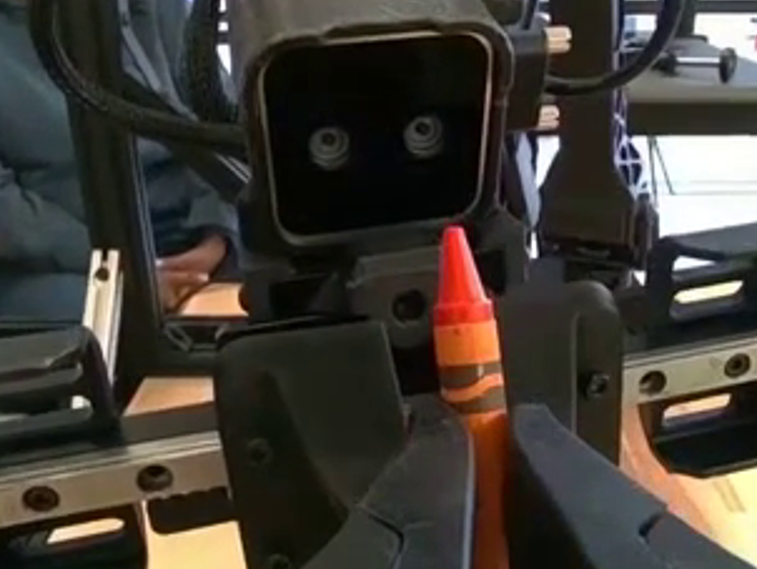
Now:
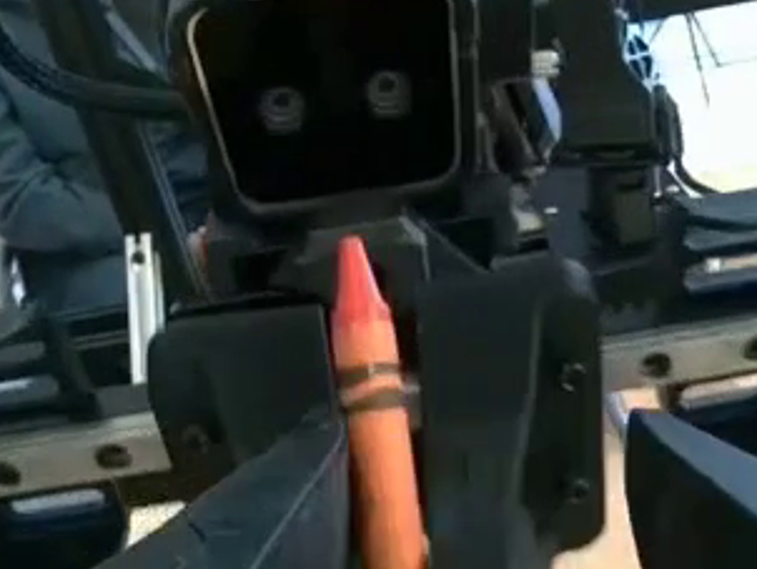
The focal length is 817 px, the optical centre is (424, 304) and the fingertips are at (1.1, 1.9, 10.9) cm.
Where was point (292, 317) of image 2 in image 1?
[356, 333]
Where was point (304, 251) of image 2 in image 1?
[352, 276]
